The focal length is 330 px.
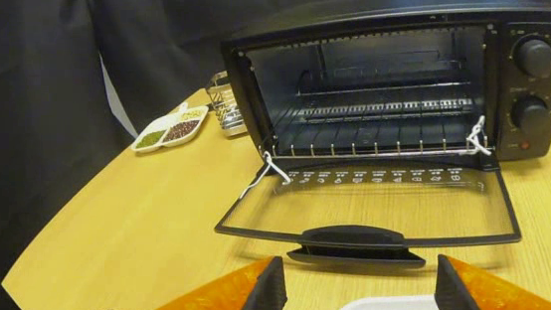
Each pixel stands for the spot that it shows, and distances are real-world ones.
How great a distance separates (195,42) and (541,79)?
2.696ft

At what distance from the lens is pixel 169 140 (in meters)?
0.598

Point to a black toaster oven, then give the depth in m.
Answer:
(409,66), 0.450 m

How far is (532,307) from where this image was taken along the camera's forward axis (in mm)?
72

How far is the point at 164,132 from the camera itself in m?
0.648

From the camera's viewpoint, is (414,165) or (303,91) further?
(303,91)

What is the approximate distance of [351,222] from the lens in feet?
0.992

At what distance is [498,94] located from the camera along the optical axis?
240 millimetres

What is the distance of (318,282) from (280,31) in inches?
10.13

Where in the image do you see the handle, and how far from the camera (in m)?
(353, 237), 0.227 m

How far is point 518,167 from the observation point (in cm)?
27.3

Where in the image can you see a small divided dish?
(176, 134)

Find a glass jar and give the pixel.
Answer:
[225,104]

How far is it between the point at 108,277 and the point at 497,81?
49.7 cm

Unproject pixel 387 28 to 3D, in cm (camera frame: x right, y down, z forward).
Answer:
(8.9, -12.3, 24.4)

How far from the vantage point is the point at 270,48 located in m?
0.300

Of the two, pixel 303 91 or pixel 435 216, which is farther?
pixel 303 91

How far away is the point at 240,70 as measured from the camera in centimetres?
32.8

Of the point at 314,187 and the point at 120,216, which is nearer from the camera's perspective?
the point at 314,187

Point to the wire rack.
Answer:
(379,110)

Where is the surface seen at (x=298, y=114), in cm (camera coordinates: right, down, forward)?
(3.1, -6.3, 44.5)

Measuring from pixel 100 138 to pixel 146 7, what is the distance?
465 millimetres
